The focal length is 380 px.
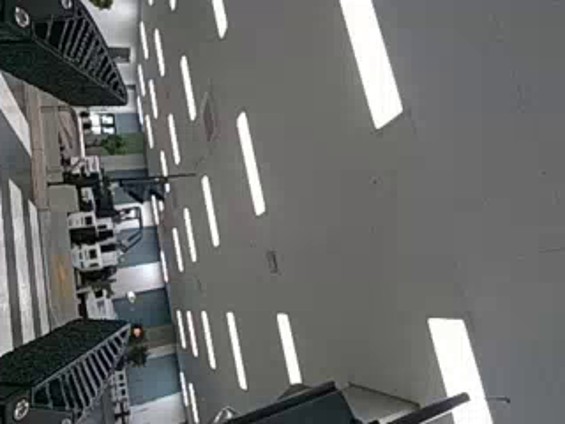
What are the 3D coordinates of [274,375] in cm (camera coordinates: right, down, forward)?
(-10.7, 208.0, 487.8)

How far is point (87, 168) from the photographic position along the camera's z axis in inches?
335.27

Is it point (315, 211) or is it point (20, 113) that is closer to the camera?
point (315, 211)

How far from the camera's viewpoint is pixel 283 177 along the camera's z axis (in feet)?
12.74

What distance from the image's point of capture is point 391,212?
2.44 meters

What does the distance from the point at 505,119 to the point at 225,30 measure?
4232 millimetres

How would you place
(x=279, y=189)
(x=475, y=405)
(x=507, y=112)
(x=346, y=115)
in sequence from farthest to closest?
(x=279, y=189), (x=346, y=115), (x=475, y=405), (x=507, y=112)

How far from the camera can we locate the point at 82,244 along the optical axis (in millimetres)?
8328

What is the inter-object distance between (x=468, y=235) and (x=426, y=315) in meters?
0.61

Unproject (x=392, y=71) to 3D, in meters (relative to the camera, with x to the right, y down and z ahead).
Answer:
(0.641, -0.821, 2.252)

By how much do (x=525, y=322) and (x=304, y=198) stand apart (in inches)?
82.90

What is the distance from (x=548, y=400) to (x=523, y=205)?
830mm

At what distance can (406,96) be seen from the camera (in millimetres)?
2180

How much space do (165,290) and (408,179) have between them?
12222mm

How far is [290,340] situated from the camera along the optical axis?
422.1 centimetres

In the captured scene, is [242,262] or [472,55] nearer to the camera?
[472,55]

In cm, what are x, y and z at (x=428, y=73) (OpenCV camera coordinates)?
(75.6, -72.4, 201.4)

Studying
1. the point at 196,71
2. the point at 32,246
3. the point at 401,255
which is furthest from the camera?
the point at 196,71

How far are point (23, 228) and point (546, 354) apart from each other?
5304 mm

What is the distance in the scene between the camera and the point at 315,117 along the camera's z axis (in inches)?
124.54

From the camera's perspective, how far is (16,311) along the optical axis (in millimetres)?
3925

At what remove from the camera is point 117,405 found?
1206.8 centimetres

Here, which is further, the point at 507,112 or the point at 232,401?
the point at 232,401
